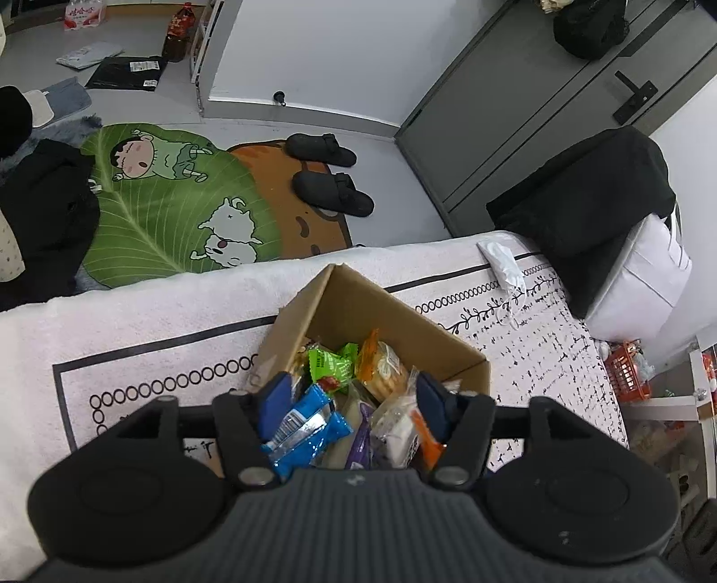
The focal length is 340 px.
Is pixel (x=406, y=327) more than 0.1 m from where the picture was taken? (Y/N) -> Y
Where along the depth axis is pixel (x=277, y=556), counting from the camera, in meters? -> roughly 0.039 m
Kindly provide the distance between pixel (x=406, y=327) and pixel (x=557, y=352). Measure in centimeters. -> roughly 36.2 cm
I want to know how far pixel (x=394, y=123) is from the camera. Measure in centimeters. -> roughly 141.2 cm
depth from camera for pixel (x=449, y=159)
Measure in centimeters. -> roughly 128.7 cm
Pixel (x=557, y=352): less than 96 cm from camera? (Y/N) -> Y
